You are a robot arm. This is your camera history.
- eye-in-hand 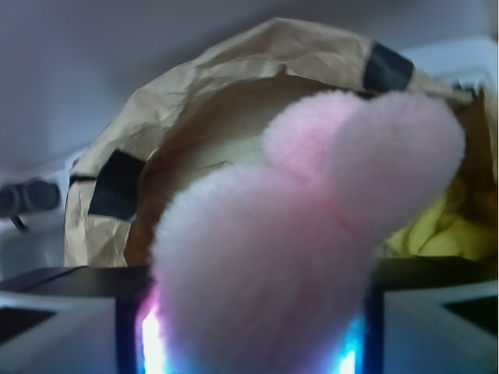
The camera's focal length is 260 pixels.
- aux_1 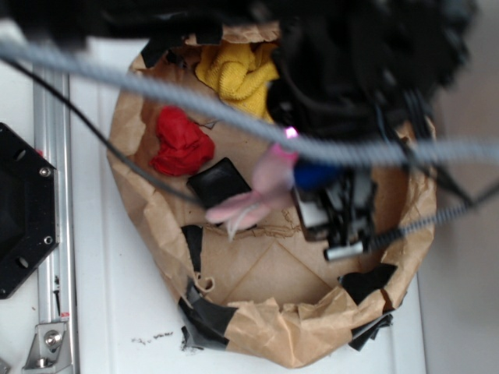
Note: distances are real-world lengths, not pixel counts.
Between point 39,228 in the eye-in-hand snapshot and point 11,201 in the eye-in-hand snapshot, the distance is 54 mm.
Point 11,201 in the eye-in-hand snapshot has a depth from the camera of 294 mm.
